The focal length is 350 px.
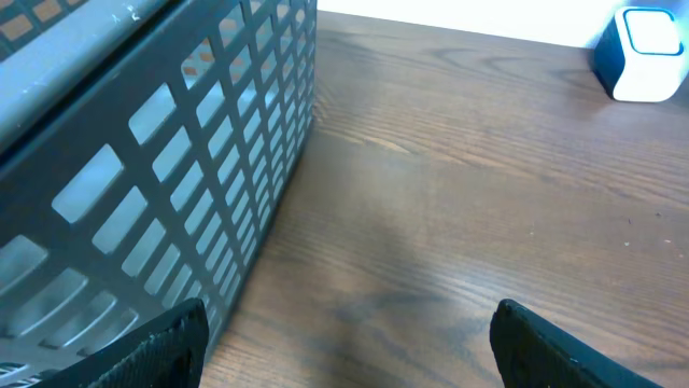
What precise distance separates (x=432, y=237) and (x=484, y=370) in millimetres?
130

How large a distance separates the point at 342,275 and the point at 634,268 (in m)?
0.295

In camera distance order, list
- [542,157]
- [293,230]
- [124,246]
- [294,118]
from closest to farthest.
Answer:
[124,246] < [294,118] < [293,230] < [542,157]

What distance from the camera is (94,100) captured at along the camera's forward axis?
0.090m

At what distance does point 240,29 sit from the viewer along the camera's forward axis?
181mm

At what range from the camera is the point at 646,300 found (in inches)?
12.99

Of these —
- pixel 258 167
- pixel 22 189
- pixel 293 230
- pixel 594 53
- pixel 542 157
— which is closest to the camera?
pixel 22 189

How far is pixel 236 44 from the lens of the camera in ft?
0.600

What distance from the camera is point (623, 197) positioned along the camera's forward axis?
405mm

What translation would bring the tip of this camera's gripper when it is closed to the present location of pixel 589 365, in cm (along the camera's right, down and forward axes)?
(4.3, -0.4, -3.6)

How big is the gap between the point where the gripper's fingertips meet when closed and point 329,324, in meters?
0.231

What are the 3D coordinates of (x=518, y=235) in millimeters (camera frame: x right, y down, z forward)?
(184, 43, 372)

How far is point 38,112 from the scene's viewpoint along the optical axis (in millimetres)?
74

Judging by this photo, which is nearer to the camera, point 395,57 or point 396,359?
point 396,359

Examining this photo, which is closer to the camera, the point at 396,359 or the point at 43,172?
the point at 43,172

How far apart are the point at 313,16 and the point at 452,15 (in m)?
0.428

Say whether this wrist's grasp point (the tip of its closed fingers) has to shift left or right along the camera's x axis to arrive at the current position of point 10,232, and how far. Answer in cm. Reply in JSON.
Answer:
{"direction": "left", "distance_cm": 8.1}

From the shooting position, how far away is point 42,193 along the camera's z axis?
0.088 meters

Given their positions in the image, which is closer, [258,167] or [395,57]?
[258,167]

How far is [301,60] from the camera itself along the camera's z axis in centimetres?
31.3

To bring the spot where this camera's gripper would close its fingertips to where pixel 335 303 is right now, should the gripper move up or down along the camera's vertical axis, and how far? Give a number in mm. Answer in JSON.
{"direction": "down", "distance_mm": 67}

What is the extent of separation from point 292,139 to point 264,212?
8.1cm

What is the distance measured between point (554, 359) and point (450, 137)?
1.384 feet

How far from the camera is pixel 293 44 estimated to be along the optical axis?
0.907 feet

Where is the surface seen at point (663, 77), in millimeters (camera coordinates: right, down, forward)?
(437, -162, 476)

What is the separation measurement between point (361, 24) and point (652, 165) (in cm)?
50.4

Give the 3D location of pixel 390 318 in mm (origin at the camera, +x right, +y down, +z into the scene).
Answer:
(40, 112, 316)
